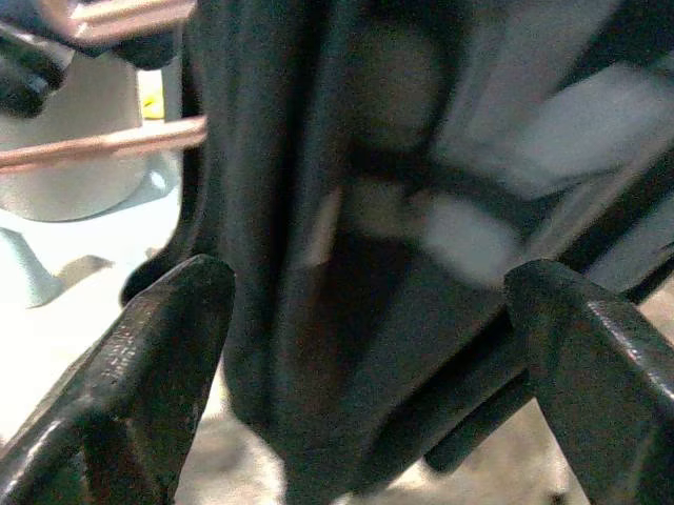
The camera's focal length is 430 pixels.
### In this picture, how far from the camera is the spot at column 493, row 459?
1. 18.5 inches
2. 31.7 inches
2

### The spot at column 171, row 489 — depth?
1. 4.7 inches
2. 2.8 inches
2

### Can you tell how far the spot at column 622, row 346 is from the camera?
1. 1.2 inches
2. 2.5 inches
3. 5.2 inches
2

